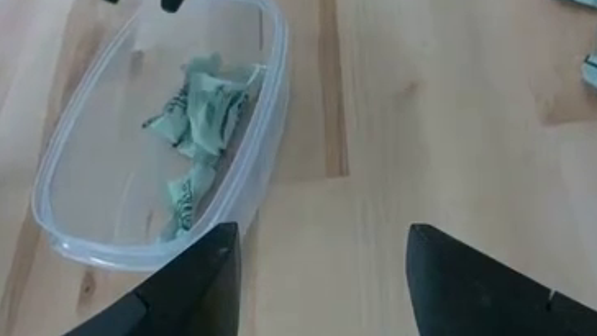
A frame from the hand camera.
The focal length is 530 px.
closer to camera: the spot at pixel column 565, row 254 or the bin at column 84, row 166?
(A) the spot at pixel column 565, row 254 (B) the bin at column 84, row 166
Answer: A
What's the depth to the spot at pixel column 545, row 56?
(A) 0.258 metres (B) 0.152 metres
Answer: A
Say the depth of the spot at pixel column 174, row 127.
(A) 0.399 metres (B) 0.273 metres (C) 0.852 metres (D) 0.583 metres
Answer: B
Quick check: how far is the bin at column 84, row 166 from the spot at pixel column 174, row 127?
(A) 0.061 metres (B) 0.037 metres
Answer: A
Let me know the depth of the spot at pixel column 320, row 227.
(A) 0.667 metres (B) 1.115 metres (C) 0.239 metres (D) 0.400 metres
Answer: C
